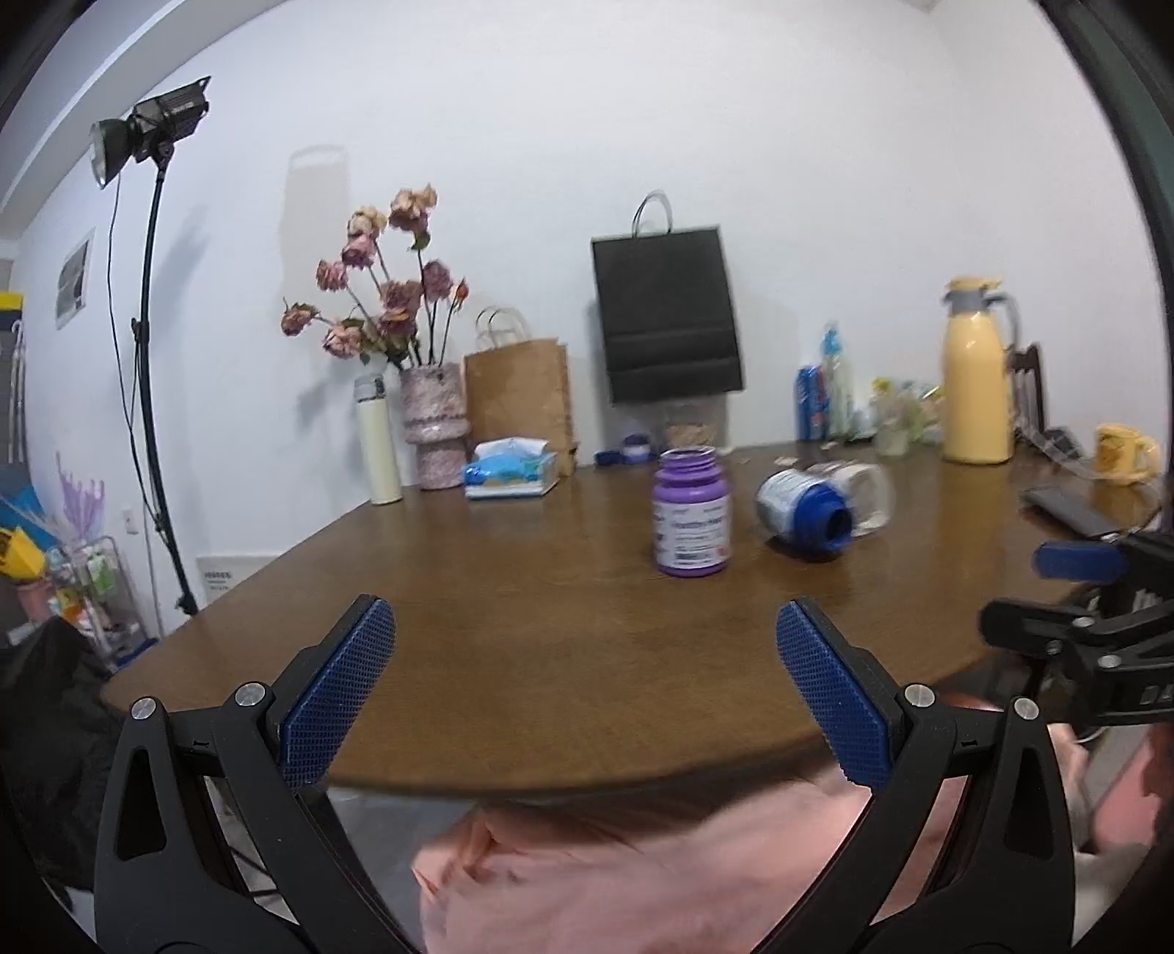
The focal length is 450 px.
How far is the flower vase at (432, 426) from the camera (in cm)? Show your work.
True span ~ 12.4 cm
Endpoints: (405, 430), (468, 422)
Apparent span = sqrt((468 - 405)**2 + (430 - 422)**2) = 64 px
Depth = focal length * true span / apparent span = 450 * 12.4 / 64 = 87.2 cm
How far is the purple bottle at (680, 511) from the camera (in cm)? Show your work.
True span ~ 6.2 cm
Endpoints: (654, 512), (730, 510)
Apparent span = sqrt((730 - 654)**2 + (512 - 510)**2) = 76 px
Depth = focal length * true span / apparent span = 450 * 6.2 / 76 = 36.7 cm
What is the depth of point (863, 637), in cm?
22.8
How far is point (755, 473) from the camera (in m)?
0.690
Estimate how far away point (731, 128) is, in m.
0.816
